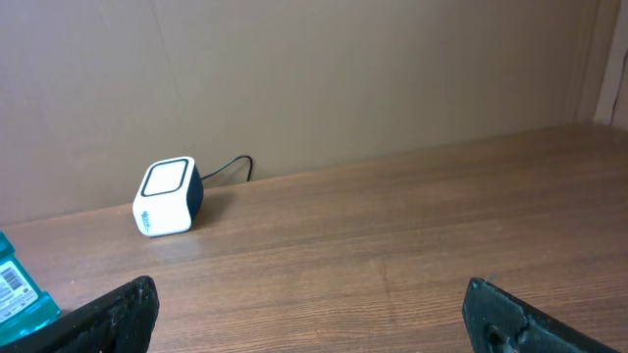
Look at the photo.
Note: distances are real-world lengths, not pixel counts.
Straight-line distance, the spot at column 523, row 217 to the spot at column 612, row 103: 38.5 cm.
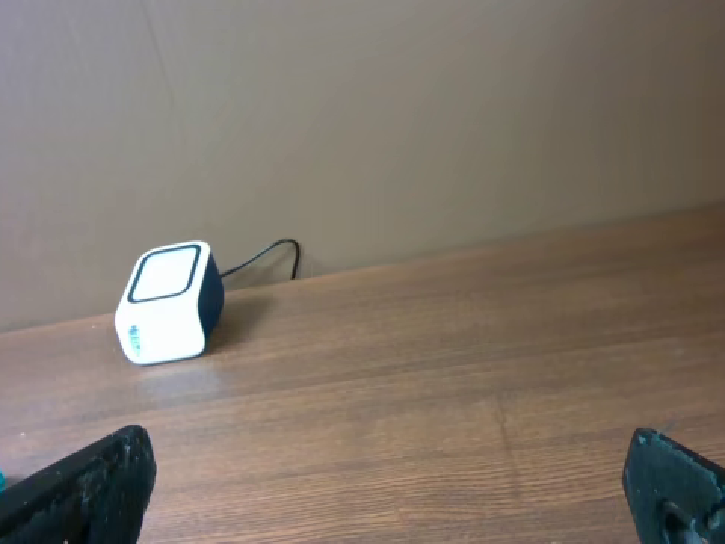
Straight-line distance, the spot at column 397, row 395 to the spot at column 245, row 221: 33.2 cm.
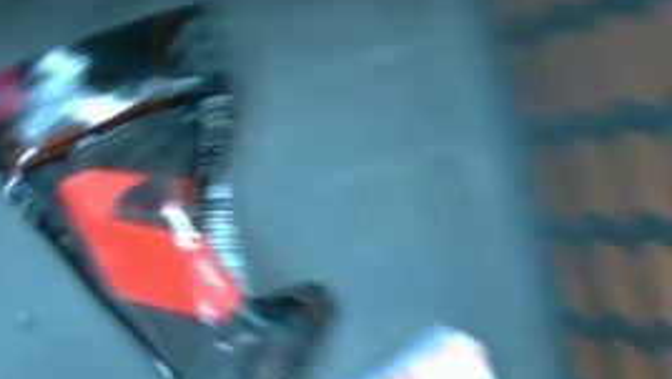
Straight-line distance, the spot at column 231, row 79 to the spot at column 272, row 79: 1.4 cm.
